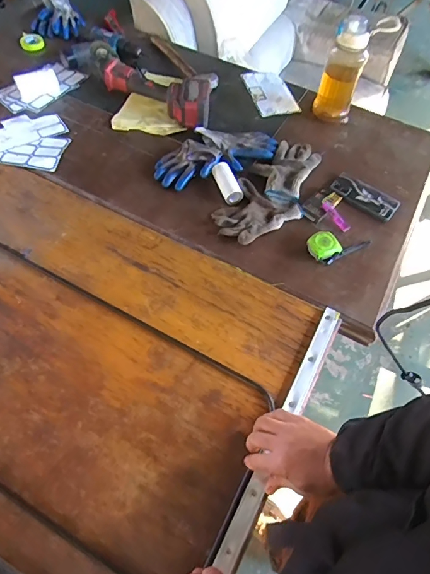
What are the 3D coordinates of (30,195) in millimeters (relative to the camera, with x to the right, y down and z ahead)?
(-413, -204, 886)

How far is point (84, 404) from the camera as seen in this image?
2.160 ft

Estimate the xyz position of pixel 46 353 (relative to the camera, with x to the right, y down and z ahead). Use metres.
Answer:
(-0.300, 0.118, 0.704)

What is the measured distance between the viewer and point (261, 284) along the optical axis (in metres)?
0.790

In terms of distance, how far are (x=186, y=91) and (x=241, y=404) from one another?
30.78 inches

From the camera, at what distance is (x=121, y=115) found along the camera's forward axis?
3.450 feet

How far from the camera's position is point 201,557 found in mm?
551

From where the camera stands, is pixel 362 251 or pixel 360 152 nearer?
pixel 362 251

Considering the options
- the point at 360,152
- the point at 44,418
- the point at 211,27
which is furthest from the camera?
the point at 211,27

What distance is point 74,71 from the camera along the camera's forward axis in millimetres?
1160

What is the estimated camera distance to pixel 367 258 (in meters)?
0.815

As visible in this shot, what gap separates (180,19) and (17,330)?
3.835ft

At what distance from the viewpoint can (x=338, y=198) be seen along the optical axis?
88.4 centimetres

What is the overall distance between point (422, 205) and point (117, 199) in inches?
64.51

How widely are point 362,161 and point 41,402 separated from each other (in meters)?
0.896

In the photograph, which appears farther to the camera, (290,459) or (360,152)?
(360,152)

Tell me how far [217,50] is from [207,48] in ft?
0.123

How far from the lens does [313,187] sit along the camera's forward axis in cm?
92.5

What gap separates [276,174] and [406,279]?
1133 millimetres

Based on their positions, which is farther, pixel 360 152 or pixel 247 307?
pixel 360 152

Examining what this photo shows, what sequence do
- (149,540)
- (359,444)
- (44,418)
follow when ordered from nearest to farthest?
1. (359,444)
2. (149,540)
3. (44,418)

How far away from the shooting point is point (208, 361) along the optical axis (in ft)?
2.305

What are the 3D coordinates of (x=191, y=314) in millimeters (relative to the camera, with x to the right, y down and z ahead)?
(-44, 52, 756)
